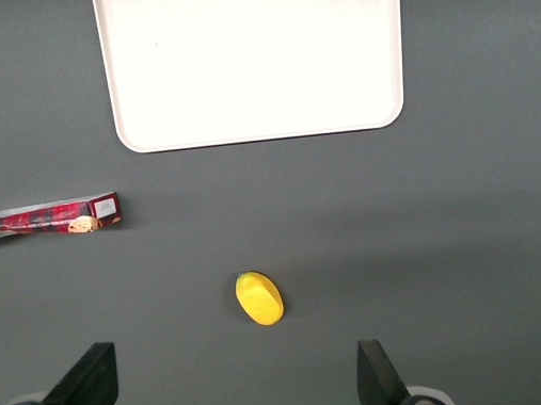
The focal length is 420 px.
(1) Given the fingertips' 200mm straight-line range, does the lemon lie in range?
(A) No (B) Yes
Solution: (A) No
(2) To get to the tray at (x=250, y=44), does the lemon need to travel up or down in the frame?
(A) up (B) down
Solution: (A) up
